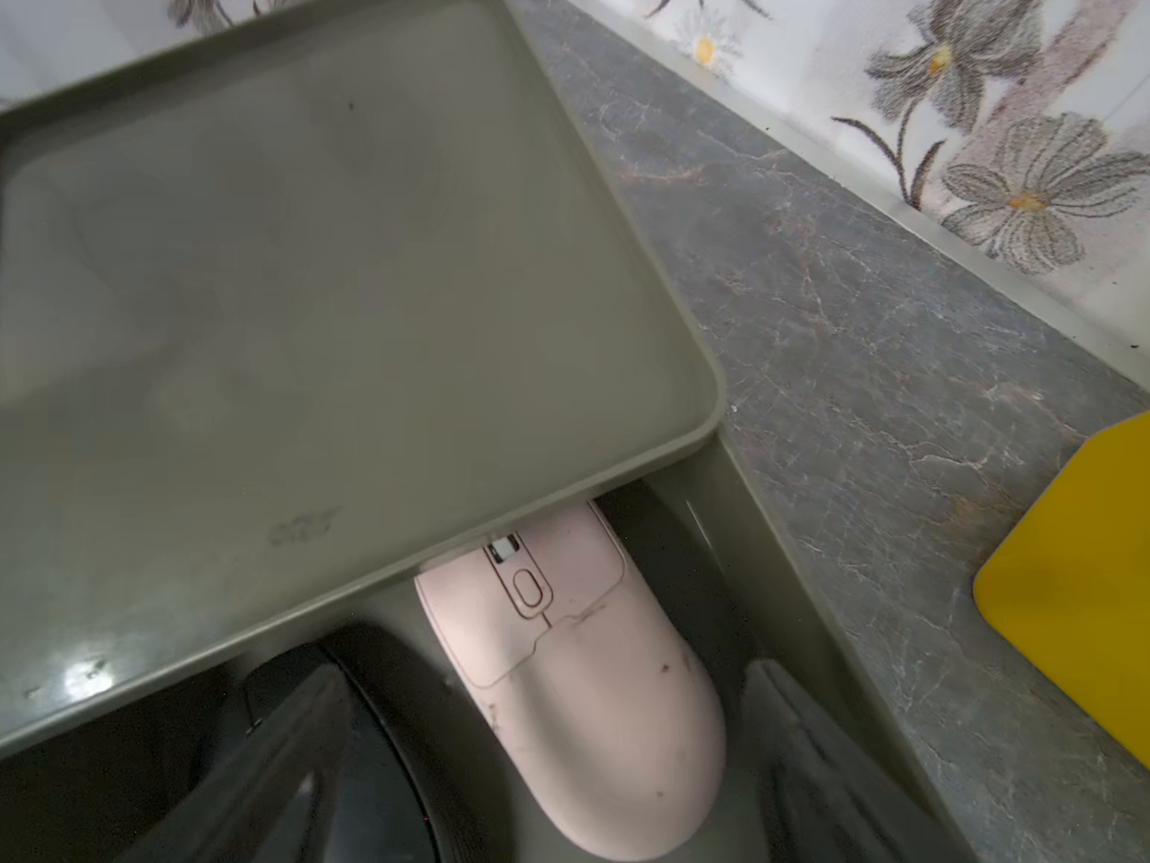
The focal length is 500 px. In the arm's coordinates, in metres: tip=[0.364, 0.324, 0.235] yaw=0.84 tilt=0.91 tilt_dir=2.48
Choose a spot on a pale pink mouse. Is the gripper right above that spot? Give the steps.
Pale pink mouse: at (582, 677)
Spot straight below the gripper: (549, 694)
Error right in the picture: about 0.009 m
Error up in the picture: about 0.004 m
Picture right, in the arm's axes = (cos(yaw), sin(yaw)) = (cos(0.84), sin(0.84)) = (0.667, 0.745)
Picture up, in the arm's axes = (-sin(yaw), cos(yaw)) = (-0.745, 0.667)
Move = error right * picture right + error up * picture up = 0.009 * (0.667, 0.745) + 0.004 * (-0.745, 0.667) = (0.003, 0.009) m
New position = tip + move = (0.364, 0.324) + (0.003, 0.009) = (0.367, 0.333) m
Length of the move = sqrt(0.003^2 + 0.009^2) = 0.009 m
Lined up (within 0.02 m)? 0.009 < 0.02, so yes
